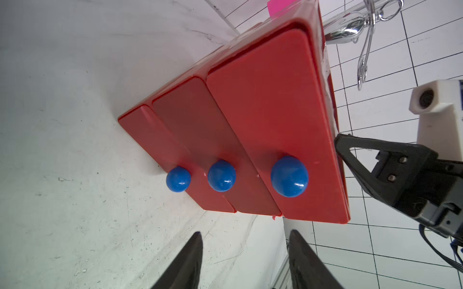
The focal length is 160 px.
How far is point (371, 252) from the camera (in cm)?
49.0
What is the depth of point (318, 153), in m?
0.128
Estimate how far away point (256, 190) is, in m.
0.187
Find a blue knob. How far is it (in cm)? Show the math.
Pixel: (290, 174)
Opposite edges: (276, 190), (303, 164)
Span in pixels = sqrt((303 - 276)**2 + (190 - 164)**2) = 37 px
True span ~ 2.9 cm
Depth = focal length * true span / span in pixels = 160 * 2.9 / 37 = 12.5 cm
